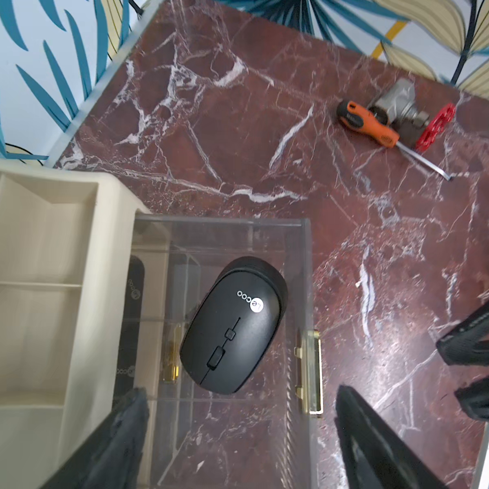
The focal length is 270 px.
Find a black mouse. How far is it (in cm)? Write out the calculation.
Pixel: (234, 324)
Edges: (200, 305), (270, 344)
Size in the image = sqrt((270 - 200)^2 + (344 - 305)^2) = 80 px
Real size: about 5.7 cm
Distance from the camera = focal length * real size / size in the image = 270 * 5.7 / 80 = 19.2 cm
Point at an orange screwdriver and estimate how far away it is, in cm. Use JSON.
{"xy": [356, 117], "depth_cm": 41.8}
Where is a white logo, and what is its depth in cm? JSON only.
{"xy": [256, 302], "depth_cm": 19.6}
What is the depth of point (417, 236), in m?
0.395
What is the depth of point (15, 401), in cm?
13.1
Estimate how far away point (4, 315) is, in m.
0.143
